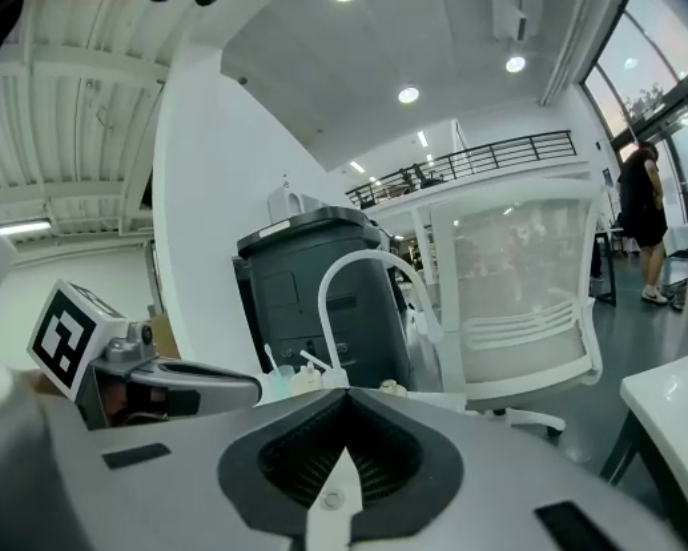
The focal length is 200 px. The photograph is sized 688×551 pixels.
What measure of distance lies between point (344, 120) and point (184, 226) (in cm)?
553.3

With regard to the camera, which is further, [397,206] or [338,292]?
[397,206]

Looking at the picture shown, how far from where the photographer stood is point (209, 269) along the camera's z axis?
2.163 feet

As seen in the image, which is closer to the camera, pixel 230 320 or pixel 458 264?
pixel 458 264

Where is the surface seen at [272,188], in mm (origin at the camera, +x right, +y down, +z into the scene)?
(-811, -990, 2140)

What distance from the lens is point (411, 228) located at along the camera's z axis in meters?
5.39

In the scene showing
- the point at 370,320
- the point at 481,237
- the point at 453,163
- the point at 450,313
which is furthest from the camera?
the point at 453,163

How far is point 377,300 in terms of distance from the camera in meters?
0.69

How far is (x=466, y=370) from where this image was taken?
16.60 inches

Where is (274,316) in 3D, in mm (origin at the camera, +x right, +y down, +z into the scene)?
(-272, 156, 754)

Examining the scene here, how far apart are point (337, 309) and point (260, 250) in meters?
0.38

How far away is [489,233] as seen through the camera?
36.2 centimetres

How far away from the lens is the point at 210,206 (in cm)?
69.7

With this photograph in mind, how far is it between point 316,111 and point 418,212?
12.126 ft

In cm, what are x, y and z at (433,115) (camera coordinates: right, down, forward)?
(227.3, -427.1, 427.8)

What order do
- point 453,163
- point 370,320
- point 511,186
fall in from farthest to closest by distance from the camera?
point 453,163 → point 370,320 → point 511,186

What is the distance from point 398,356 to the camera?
71.7cm

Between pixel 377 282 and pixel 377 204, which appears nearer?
pixel 377 282

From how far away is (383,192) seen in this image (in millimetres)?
5765

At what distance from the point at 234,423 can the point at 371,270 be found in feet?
2.19

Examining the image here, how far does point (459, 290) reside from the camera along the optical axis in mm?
428

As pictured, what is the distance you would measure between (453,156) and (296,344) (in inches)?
243.01

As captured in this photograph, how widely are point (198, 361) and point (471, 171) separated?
20.778 ft
